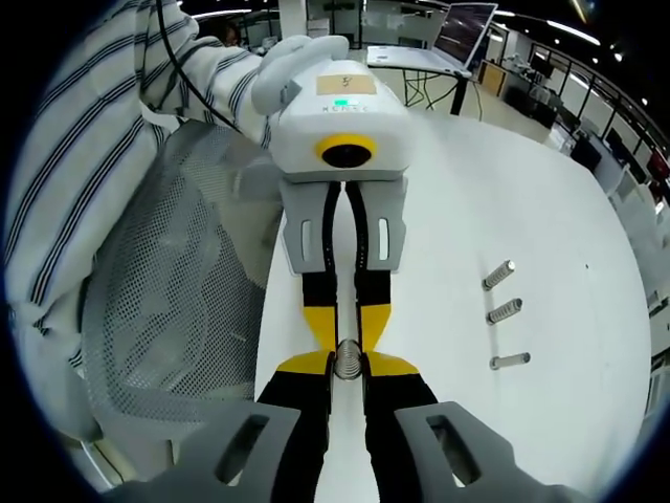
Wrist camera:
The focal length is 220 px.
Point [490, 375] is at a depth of 7 in.
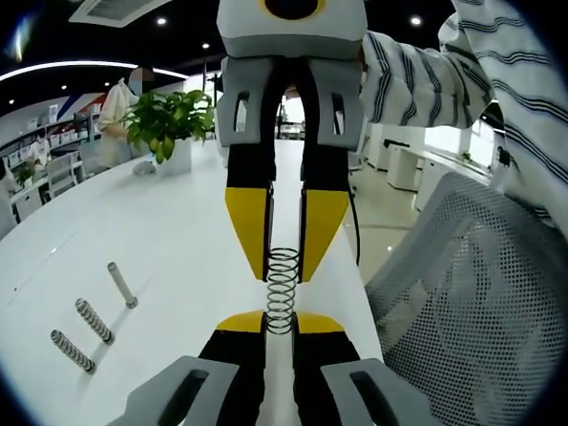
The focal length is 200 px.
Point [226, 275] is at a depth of 9 in.
